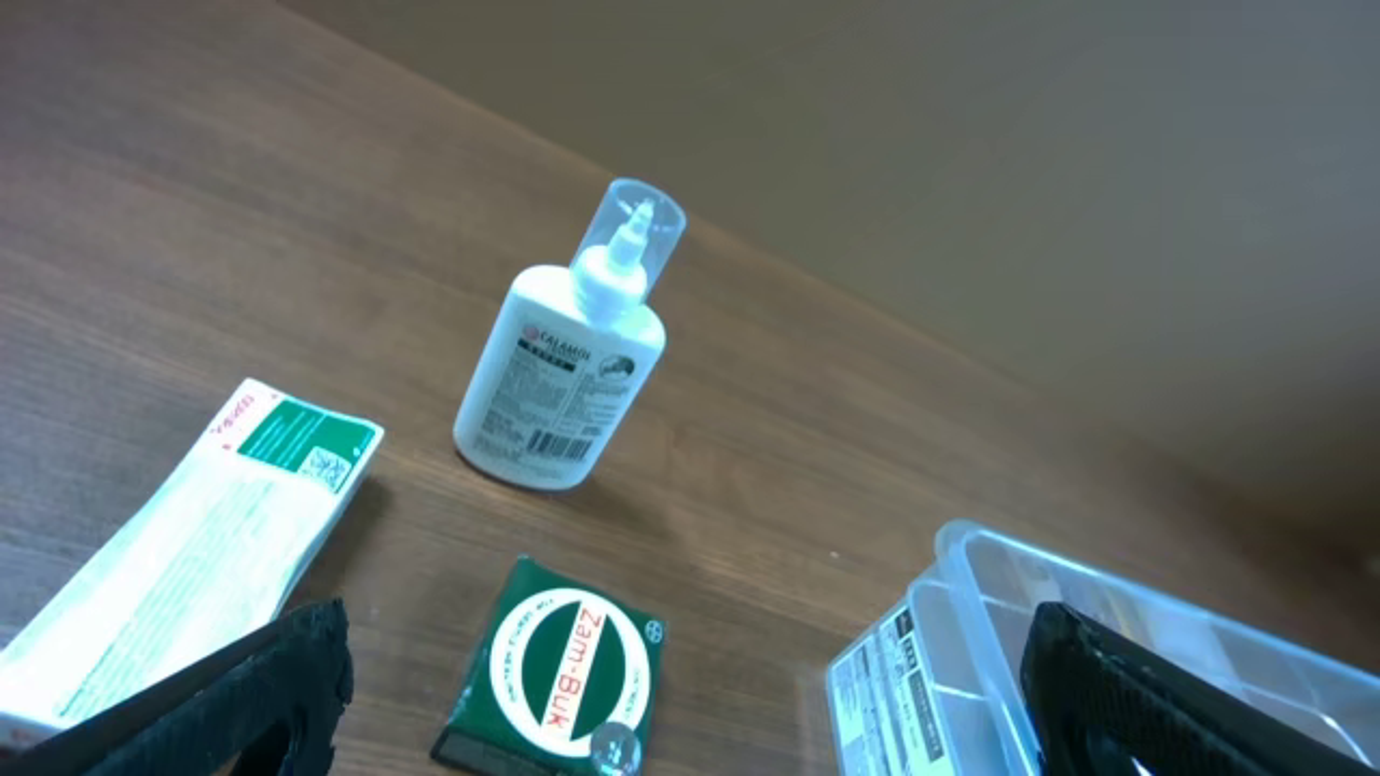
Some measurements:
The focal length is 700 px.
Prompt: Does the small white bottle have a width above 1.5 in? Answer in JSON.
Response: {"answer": true}

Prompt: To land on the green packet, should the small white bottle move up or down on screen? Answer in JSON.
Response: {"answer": "down"}

